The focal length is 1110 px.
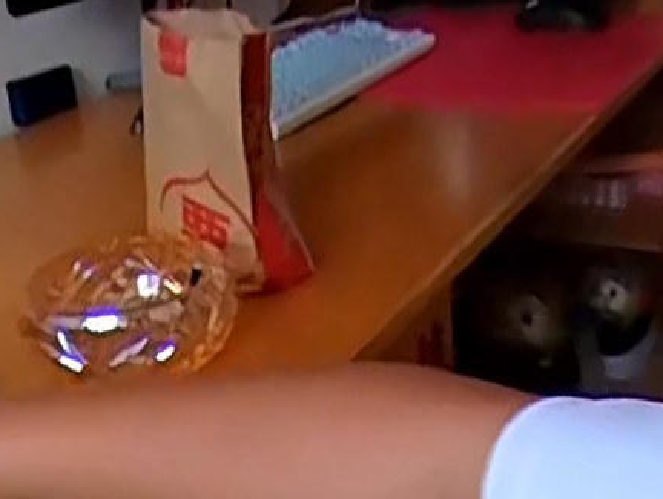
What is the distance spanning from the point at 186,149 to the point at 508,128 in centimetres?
52.8

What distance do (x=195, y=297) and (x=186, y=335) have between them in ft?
0.081

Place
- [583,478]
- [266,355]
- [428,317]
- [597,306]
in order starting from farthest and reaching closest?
[597,306], [428,317], [266,355], [583,478]

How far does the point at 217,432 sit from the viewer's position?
1.388 ft

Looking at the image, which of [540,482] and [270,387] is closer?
[540,482]

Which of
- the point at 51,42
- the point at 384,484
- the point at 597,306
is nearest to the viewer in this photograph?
the point at 384,484

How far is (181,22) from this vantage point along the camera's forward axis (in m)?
0.799

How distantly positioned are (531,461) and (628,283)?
4.675ft

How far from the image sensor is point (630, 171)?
1.851 m

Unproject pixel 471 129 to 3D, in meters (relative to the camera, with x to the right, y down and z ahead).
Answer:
(0.154, -0.132, 1.231)

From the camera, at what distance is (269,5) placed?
171.8 centimetres

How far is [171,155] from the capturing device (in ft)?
2.481

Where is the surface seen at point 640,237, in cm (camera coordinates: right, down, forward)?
(43.5, -1.7, 157.7)

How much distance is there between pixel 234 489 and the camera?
424mm

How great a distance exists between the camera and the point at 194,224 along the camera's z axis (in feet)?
2.487

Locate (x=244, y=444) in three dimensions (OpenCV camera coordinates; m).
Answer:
(-0.033, 0.073, 0.417)

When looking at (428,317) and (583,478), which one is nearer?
(583,478)

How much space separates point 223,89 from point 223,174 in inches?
2.33

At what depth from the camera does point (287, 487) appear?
415 millimetres

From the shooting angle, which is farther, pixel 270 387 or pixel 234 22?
pixel 234 22

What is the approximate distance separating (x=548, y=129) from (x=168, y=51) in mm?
529

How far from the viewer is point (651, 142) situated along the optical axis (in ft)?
5.695

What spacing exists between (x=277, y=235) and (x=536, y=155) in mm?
515
